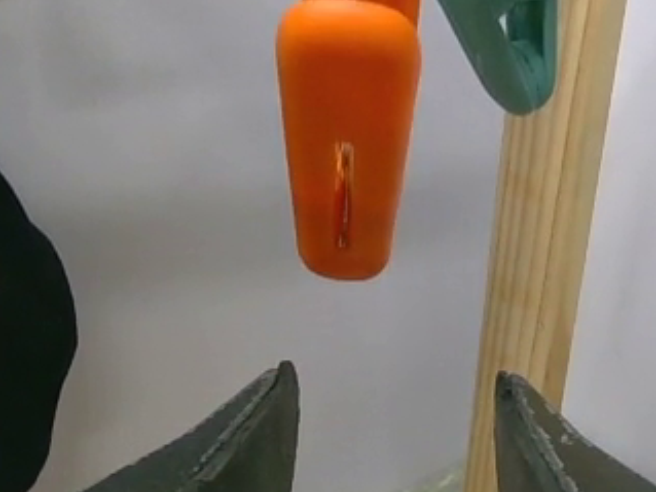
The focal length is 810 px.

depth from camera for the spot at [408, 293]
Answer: Around 63.0 centimeters
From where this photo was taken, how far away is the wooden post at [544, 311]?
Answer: Around 37.2 centimeters
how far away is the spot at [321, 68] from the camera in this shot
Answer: Around 8.7 centimeters
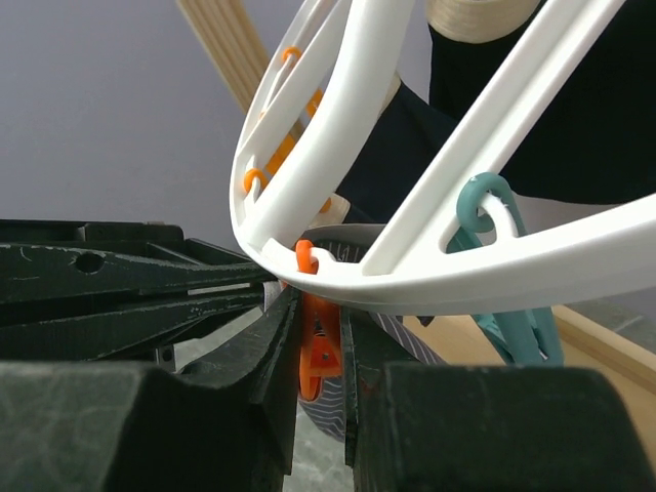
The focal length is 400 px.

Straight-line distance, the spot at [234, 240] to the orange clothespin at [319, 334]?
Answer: Around 73.8 centimeters
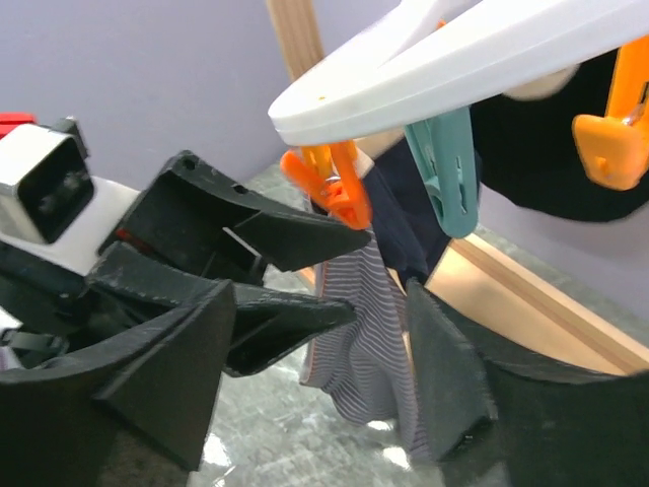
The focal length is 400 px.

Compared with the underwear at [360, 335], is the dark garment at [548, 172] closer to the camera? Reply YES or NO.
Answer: NO
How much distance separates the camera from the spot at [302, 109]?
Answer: Around 14.9 centimeters
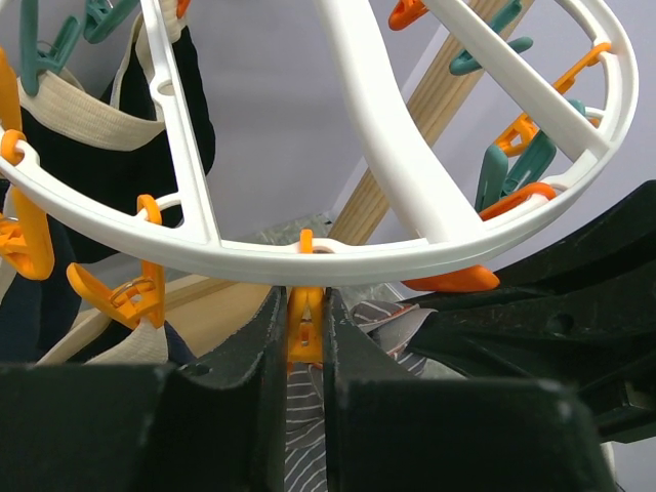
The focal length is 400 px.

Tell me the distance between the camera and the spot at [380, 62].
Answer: Around 14.9 centimeters
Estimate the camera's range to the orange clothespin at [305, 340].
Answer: Around 13.3 centimeters
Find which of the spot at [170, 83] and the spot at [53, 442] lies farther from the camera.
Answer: The spot at [170, 83]
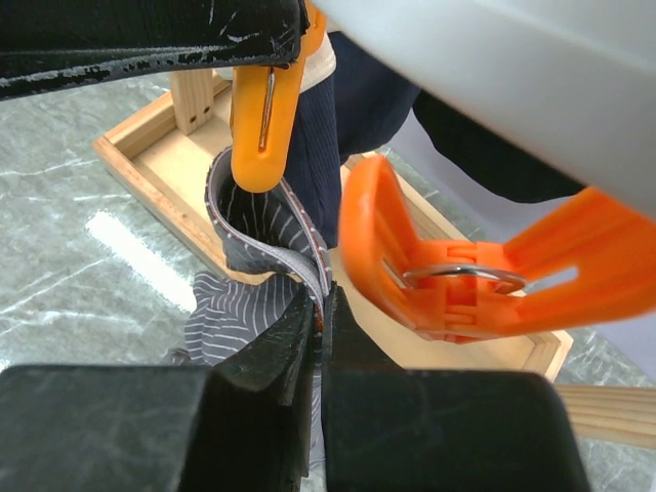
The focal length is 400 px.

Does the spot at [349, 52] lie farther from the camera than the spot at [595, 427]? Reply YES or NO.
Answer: NO
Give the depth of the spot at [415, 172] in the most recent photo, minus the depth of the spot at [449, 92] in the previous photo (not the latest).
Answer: 18.4 centimeters
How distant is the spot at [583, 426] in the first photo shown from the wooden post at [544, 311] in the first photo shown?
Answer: Around 46.1 centimeters
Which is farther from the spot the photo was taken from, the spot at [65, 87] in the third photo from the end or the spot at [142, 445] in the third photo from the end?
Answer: The spot at [65, 87] in the third photo from the end
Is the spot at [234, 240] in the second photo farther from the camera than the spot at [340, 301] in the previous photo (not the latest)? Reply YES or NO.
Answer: YES
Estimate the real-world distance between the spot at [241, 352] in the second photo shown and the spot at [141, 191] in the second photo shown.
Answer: Around 70.7 centimeters
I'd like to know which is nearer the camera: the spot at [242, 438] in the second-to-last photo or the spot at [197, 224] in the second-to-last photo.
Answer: The spot at [242, 438] in the second-to-last photo
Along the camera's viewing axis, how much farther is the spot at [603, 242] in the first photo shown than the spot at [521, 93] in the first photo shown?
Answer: Around 57.6 centimeters
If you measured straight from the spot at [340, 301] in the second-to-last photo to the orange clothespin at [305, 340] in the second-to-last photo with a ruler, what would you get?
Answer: Around 1.9 centimeters
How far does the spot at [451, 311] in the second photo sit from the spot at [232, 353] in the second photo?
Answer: Around 5.4 centimeters
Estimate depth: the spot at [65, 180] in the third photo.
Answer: Around 18.4 centimeters
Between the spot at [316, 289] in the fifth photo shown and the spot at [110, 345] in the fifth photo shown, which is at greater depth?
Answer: The spot at [110, 345] in the fifth photo shown
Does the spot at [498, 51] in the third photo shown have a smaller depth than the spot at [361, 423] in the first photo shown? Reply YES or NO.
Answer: YES
